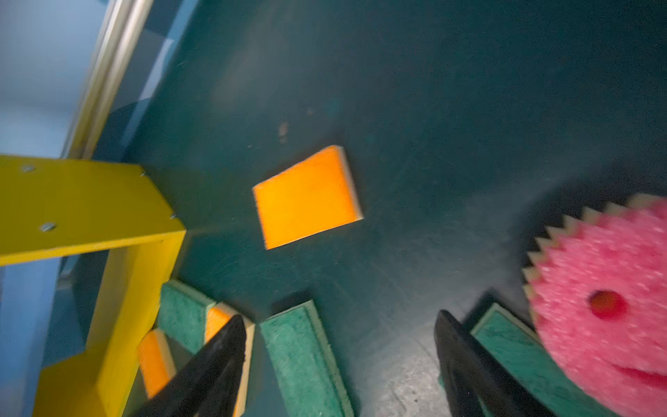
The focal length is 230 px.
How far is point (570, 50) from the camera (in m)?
0.15
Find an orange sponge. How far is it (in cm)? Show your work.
Position in the image: (306, 202)
Endpoints: (294, 166), (316, 233)
Size in the image = √((316 - 294)² + (233 - 166)²) = 71 px
Real size ≈ 6.8 cm
Distance = focal length × real size / size in the image = 230 × 6.8 / 71 = 22.0 cm
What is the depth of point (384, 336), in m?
0.21
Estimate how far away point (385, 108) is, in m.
0.22
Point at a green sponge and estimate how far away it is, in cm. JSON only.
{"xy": [293, 332], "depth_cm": 24.3}
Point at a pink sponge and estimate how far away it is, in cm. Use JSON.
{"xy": [596, 290], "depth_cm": 12.3}
